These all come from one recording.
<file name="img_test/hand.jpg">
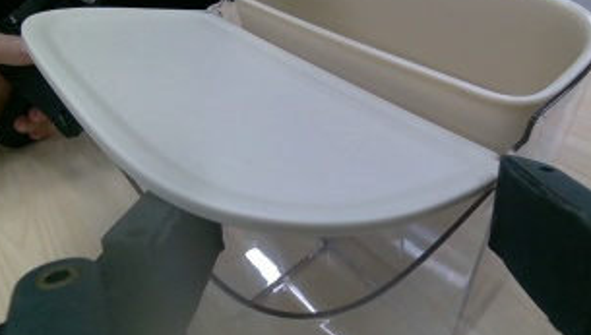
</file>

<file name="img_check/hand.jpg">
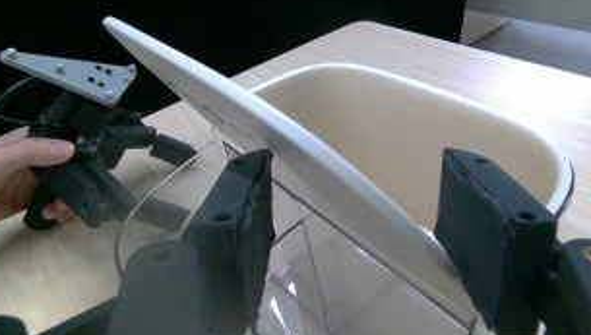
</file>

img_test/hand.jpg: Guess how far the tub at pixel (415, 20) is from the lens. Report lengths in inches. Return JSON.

{"answer_in": 8.0}

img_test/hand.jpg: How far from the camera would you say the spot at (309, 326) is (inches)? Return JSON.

{"answer_in": 8.5}

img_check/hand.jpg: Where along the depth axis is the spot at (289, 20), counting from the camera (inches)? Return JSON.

{"answer_in": 42.6}

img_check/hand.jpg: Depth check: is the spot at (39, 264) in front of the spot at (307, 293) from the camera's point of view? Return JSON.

{"answer": false}

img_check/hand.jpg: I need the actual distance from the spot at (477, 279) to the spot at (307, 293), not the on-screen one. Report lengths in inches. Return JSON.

{"answer_in": 7.8}

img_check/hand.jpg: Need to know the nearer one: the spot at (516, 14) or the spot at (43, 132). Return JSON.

{"answer": "spot at (43, 132)"}

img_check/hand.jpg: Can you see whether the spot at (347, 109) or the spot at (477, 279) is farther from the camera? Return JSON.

{"answer": "spot at (347, 109)"}

